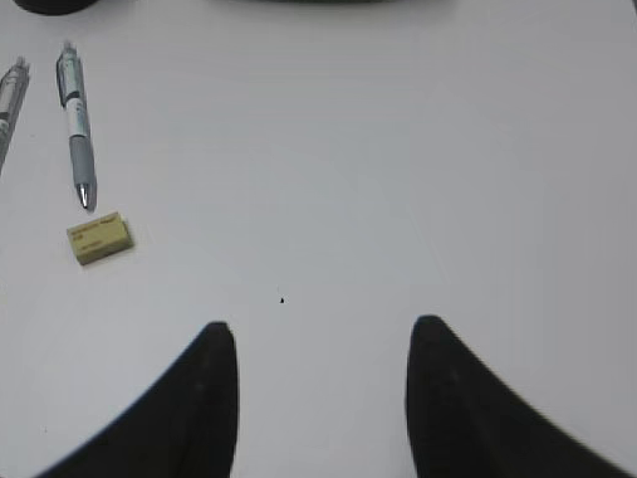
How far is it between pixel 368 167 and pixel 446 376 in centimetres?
32.2

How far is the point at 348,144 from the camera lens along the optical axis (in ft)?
1.369

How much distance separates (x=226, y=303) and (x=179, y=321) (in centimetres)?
2.8

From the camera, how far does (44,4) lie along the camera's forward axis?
0.456 meters

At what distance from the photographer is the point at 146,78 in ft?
1.436

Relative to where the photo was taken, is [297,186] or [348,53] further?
[348,53]

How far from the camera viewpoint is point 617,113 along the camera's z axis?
1.443ft

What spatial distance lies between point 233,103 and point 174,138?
49 millimetres

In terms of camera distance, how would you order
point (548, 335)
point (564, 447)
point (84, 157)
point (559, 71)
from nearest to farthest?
point (564, 447), point (548, 335), point (84, 157), point (559, 71)

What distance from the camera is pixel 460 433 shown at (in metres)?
0.087

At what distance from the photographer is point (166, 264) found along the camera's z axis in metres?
0.368

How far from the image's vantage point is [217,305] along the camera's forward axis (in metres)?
0.357

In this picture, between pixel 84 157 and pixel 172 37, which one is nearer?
pixel 84 157

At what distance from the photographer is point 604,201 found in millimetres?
403

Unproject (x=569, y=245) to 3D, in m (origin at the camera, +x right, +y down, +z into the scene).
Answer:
(0.158, 0.004, 0.386)

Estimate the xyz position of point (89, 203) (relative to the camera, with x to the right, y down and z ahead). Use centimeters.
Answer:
(-14.1, -2.2, 38.5)

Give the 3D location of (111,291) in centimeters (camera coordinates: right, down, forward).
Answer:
(-11.9, 3.0, 35.9)

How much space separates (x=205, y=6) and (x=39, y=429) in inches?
12.59

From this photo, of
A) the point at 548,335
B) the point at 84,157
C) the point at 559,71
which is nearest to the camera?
the point at 548,335

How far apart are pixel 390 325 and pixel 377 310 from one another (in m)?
0.012

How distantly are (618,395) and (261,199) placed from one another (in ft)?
0.778

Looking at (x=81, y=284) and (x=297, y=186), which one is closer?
(x=81, y=284)

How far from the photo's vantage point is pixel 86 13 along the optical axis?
466mm
